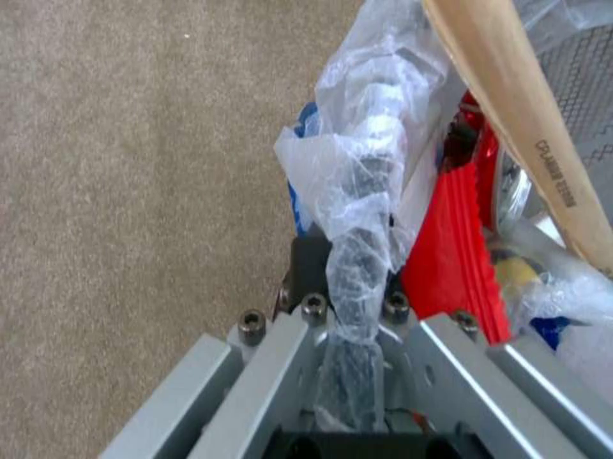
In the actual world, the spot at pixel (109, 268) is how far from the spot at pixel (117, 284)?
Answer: 1.7 centimeters
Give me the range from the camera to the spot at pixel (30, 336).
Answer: 32.4 centimeters
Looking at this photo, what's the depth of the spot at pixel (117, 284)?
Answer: 35.7 centimeters
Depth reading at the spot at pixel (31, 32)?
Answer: 41.8 centimeters
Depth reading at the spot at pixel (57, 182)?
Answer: 37.2 centimeters
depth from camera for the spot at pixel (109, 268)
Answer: 36.0 centimeters
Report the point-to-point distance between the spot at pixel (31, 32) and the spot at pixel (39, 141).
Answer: 13.1 centimeters
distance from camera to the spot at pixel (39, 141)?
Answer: 38.1 centimeters
